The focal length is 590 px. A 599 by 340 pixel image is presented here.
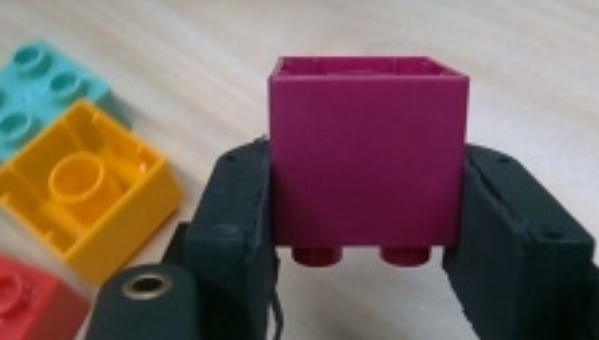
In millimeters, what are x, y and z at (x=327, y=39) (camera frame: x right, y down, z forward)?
(9, -41, 184)

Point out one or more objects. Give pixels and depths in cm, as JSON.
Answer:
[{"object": "magenta block", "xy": [371, 155], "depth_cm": 9.1}]

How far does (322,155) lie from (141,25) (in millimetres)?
125

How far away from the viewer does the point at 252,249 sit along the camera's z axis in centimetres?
7.3

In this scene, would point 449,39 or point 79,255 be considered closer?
point 79,255

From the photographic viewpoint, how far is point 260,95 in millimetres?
174

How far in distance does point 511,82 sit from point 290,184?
10.3 centimetres

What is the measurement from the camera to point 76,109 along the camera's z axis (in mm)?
147

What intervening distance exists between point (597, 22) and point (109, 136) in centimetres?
14.9

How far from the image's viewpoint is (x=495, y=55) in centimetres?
17.5

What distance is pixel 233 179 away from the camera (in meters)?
0.087

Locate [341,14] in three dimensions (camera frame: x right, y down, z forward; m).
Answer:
(0.014, -0.050, 0.189)

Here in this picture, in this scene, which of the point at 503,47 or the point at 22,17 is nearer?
the point at 503,47

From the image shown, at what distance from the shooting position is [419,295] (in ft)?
0.457

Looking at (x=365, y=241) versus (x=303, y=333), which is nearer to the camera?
(x=365, y=241)

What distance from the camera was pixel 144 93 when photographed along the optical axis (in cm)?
17.8

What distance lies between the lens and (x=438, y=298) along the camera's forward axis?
0.139 metres
